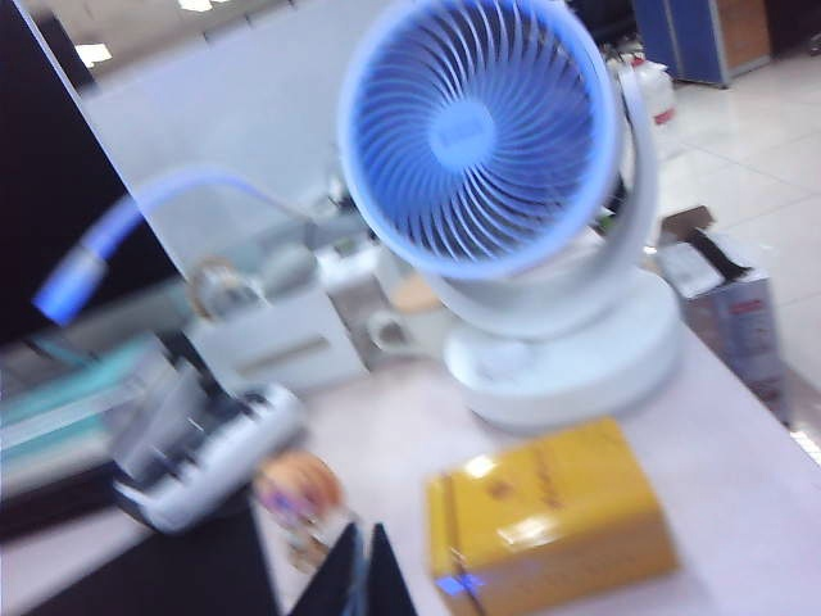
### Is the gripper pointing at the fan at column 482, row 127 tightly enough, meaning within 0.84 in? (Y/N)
N

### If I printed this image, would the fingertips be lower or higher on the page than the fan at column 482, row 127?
lower

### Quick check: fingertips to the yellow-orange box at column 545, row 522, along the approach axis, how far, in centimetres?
15.2 cm

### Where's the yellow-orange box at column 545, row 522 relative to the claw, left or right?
right

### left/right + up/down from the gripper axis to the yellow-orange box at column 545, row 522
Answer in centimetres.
right: 7.6 cm, then down: 18.9 cm

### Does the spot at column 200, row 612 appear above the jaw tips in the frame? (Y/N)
N

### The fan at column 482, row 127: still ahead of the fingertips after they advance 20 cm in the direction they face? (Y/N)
Y

